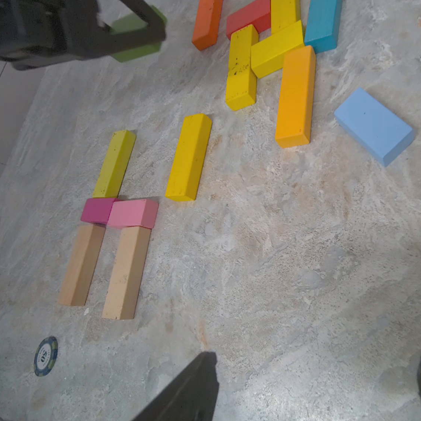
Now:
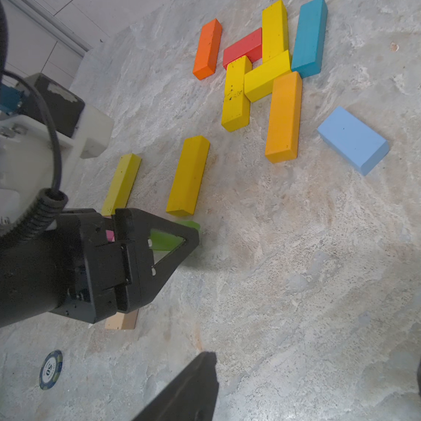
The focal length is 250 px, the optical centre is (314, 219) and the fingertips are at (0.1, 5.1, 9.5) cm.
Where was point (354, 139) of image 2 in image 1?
[375, 126]
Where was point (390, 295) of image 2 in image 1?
[412, 297]
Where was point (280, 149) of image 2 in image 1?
[292, 134]
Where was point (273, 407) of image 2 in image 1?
[283, 407]
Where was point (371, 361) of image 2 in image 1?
[390, 365]
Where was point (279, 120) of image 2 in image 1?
[290, 100]
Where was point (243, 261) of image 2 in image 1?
[251, 253]
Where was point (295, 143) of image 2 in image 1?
[308, 127]
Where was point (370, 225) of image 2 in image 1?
[391, 221]
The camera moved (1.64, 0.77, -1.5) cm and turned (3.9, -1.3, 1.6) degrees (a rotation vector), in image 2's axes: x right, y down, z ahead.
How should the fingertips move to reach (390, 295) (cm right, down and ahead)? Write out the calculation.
Match in image 1: (412, 297)
Lens distortion: small
Without the rotation = (412, 297) rotated by (-3.9, 1.3, -1.6) degrees = (424, 314)
Disparity in x = 424 − 390 = 34 px
Pixels from centre = 424 − 314 = 110 px
Depth = (focal length × move right − pixels from centre × move ahead) / disparity = (250 × 1.64 − 110 × (-1.5)) / 34 = (410 − (-165)) / 34 = 575 / 34 = 16.9 cm
Right of the camera ≈ 5.2 cm
Down from the camera ≈ 4.8 cm
Offset = (right, down, depth) − fingertips = (5.2, 4.8, 16.9) − (0.1, 5.1, 9.5) = (5.1, -0.3, 7.4) cm
Between the fingers? no
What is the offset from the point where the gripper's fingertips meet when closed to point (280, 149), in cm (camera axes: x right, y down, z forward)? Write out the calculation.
Match in image 1: (292, 134)
Lens distortion: small
Without the rotation = (292, 134) rotated by (-3.9, 1.3, -1.6) degrees = (296, 153)
Disparity in x = 296 − 280 = 16 px
Pixels from centre = 296 − 314 = -18 px
Depth = (focal length × move right − pixels from centre × move ahead) / disparity = (250 × 1.64 − (-18) × (-1.5)) / 16 = (410 − 27) / 16 = 383 / 16 = 23.9 cm
Right of the camera ≈ -3.2 cm
Down from the camera ≈ -6.2 cm
Offset = (right, down, depth) − fingertips = (-3.2, -6.2, 23.9) − (0.1, 5.1, 9.5) = (-3.3, -11.3, 14.4) cm
Between the fingers? no
